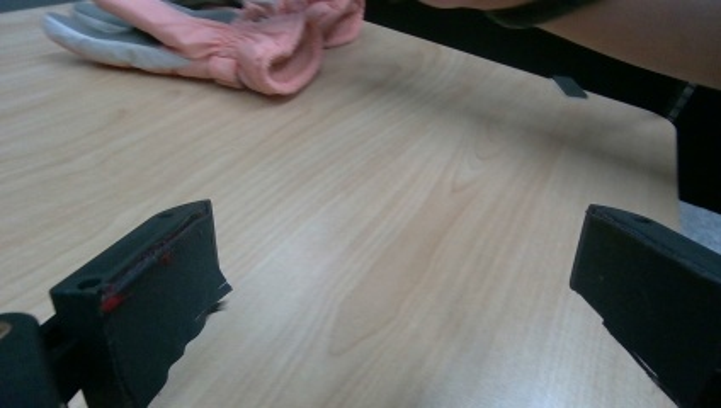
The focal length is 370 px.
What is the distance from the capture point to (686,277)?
63mm

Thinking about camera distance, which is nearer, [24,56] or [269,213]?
[269,213]

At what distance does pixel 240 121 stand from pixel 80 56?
0.578ft

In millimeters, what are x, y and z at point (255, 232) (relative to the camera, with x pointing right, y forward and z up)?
(-53, 188, -14)

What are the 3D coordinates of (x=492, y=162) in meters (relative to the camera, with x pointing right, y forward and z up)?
(0.092, 0.257, 0.029)

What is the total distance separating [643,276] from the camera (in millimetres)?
71

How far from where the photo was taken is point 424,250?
0.19 metres

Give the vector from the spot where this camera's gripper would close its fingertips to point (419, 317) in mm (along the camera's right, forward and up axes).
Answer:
(16, 48, -42)

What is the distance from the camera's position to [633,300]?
0.07 metres

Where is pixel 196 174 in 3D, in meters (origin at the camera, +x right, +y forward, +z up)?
(-0.097, 0.217, 0.018)

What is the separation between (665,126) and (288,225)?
1.145ft

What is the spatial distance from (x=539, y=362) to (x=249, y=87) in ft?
0.90

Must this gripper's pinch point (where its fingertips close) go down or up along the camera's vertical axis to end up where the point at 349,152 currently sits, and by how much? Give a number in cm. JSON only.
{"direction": "up", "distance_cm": 4.3}

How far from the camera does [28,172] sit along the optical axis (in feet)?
0.67

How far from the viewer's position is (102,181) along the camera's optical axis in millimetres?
205

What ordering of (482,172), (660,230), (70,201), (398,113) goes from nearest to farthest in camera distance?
(660,230) → (70,201) → (482,172) → (398,113)

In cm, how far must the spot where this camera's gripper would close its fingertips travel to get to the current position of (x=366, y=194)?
10.6

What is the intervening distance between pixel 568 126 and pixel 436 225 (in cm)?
18.5

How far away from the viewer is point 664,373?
68 mm

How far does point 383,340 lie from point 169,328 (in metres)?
0.10

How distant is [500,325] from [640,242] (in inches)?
4.01

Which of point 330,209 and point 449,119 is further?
point 449,119

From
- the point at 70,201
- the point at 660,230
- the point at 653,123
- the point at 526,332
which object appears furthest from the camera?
the point at 653,123

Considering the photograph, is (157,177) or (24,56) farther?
(24,56)

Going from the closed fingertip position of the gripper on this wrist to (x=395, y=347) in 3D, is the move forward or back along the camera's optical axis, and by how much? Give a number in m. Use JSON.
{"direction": "forward", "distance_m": 0.037}

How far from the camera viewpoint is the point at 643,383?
0.490 feet

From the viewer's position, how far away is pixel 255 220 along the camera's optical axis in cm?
19.4
